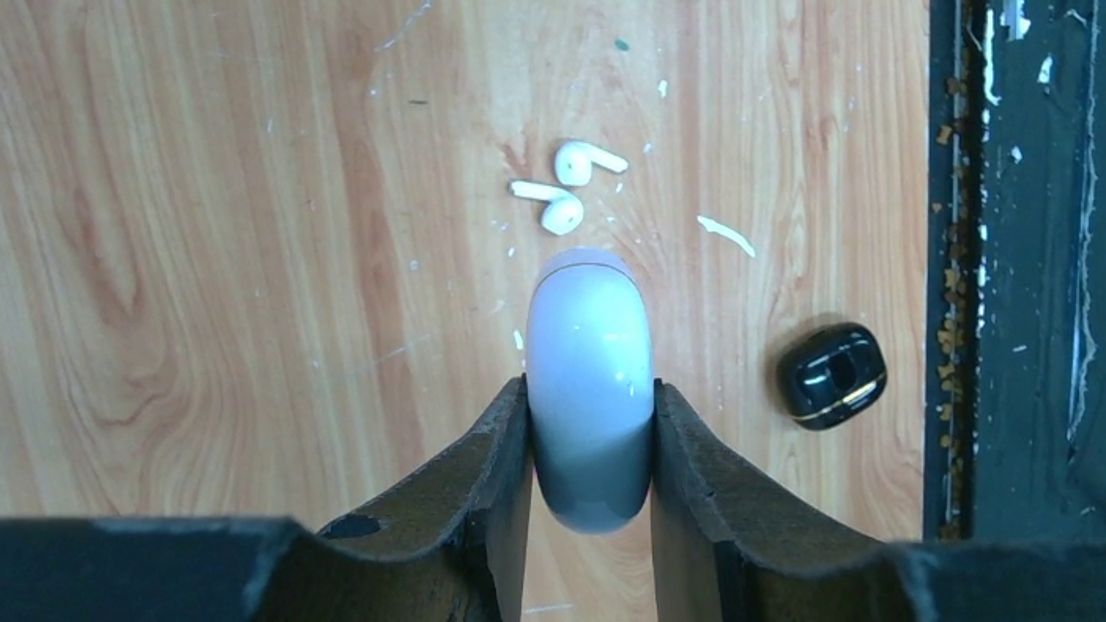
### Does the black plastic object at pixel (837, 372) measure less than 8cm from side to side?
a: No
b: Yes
b

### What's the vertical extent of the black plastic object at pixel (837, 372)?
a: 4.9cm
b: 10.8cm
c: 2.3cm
c

